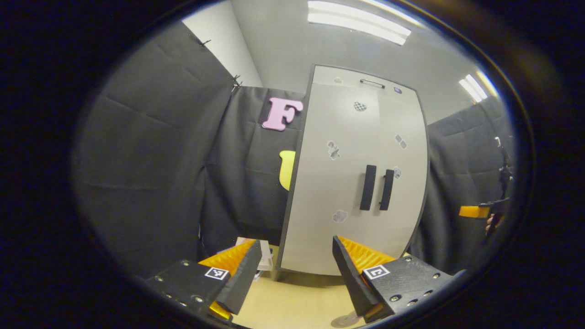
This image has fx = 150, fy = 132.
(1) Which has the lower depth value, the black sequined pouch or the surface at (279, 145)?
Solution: not in frame
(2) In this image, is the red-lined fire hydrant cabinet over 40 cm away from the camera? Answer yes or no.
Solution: red-lined fire hydrant cabinet not found
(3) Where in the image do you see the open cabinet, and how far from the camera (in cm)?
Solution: open cabinet not found
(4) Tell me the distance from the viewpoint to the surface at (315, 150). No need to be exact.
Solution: 50 cm
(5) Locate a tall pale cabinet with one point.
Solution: (347, 151)
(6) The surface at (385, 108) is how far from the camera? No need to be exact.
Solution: 49 cm
